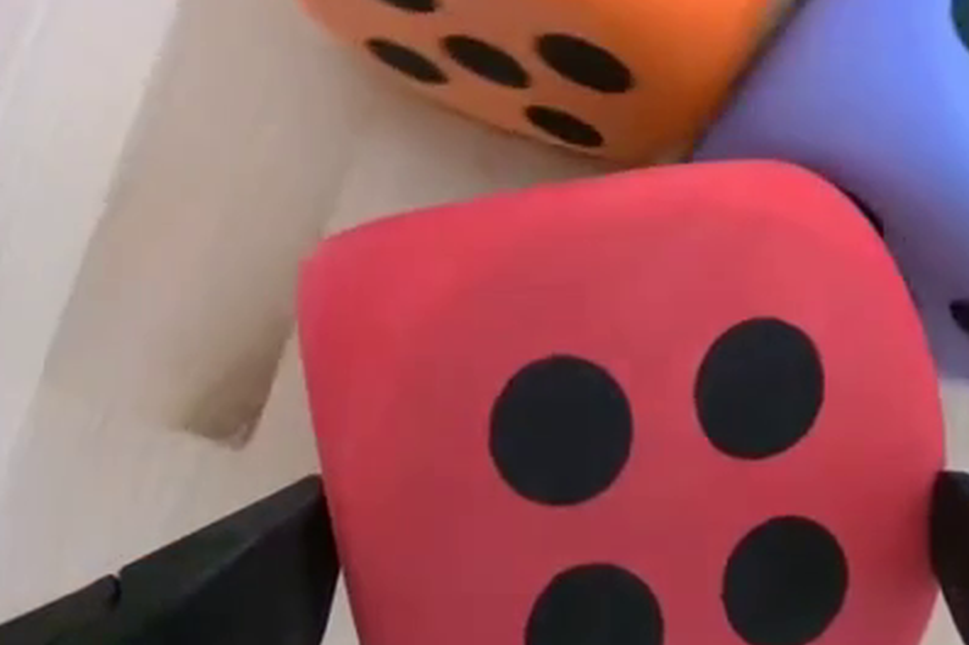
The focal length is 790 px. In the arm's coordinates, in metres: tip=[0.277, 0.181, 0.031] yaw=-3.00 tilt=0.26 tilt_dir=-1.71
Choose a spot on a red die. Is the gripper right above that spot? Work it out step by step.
Red die: at (626, 480)
Where the gripper would land: (631, 507)
Error right in the image ≈ -0.003 m
Error up in the image ≈ 0.007 m
Image right, in the arm's axes = (cos(yaw), sin(yaw)) = (cos(-3.00), sin(-3.00)) = (-0.990, -0.141)
Image up, in the arm's axes = (-sin(yaw), cos(yaw)) = (0.141, -0.990)
Move = error right × image right + error up × image up = -0.003 × (-0.990, -0.141) + 0.007 × (0.141, -0.990) = (0.004, -0.007) m
Target = tip + move = (0.277, 0.181) + (0.004, -0.007) = (0.281, 0.174) m
Distance to move = √(0.004² + (-0.007)²) = 0.008 m
Lined up (within 0.02 m)? 0.008 < 0.02, so yes
